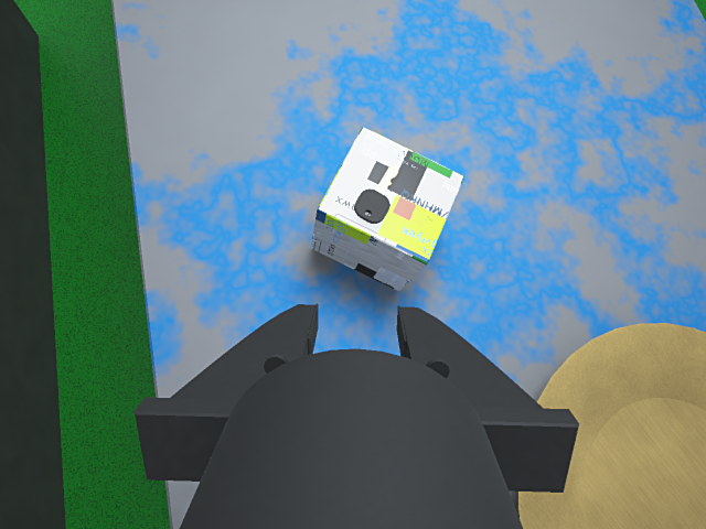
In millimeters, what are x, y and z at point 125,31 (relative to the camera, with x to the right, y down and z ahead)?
(-186, -191, 353)

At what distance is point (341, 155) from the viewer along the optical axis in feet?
1.143

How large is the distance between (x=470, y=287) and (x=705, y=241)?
0.224m

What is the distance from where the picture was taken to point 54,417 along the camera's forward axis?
2.642 ft

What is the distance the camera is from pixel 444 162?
0.361 meters

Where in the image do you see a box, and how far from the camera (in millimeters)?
(406, 216), 262 millimeters

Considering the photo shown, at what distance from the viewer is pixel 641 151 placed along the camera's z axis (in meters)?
0.395

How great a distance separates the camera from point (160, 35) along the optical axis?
35.7cm

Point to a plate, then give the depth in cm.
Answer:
(630, 433), 31.1 cm

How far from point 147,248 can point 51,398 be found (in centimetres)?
70.4

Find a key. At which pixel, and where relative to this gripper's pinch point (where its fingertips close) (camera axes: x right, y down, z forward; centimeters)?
[375,200], offset (1.2, -5.9, 9.4)

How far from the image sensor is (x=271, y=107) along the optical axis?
352 millimetres

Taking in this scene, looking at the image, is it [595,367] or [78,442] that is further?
[78,442]

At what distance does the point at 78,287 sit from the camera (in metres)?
0.897

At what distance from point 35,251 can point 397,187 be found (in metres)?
0.875

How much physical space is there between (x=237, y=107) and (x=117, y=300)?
2.331 feet

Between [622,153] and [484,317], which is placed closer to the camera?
[484,317]

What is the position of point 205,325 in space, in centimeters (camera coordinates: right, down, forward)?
(-10.0, 4.2, 29.4)

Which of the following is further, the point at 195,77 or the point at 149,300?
the point at 195,77

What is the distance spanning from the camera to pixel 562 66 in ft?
1.350
